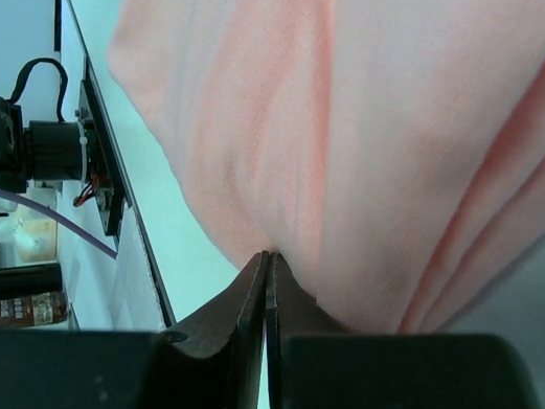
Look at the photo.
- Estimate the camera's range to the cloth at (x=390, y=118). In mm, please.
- 87 millimetres
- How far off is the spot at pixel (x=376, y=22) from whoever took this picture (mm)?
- 89 millimetres
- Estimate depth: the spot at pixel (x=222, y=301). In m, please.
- 0.098 metres
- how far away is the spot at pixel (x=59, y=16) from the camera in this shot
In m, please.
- 0.647 metres
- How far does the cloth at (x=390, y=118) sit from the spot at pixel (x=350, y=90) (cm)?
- 1.5 centimetres
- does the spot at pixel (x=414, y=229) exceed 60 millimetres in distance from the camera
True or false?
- true
